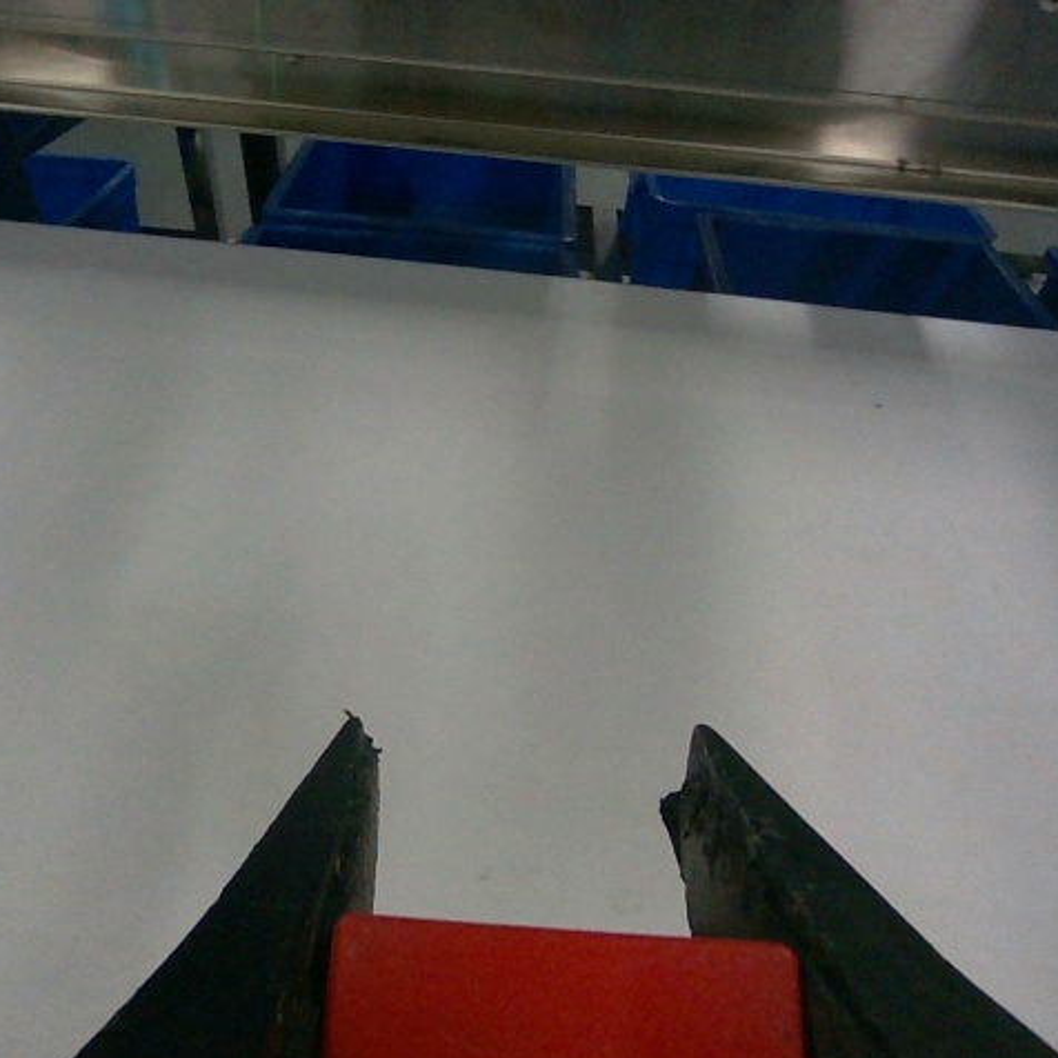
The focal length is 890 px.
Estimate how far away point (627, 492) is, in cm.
36.4
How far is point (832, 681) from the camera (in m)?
0.316
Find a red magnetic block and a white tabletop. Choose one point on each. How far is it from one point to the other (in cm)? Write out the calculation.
Red magnetic block: at (561, 996), depth ≈ 6.4 cm
White tabletop: at (383, 490), depth ≈ 35.9 cm
Gap in the image plane ≈ 6.6 cm
Depth gap = 35.9 - 6.4 = 29.5 cm
Total distance = √(gap in the image plane² + depth gap²) = √(6.6² + 29.5²) = 30.2 cm
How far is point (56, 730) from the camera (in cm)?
29.0
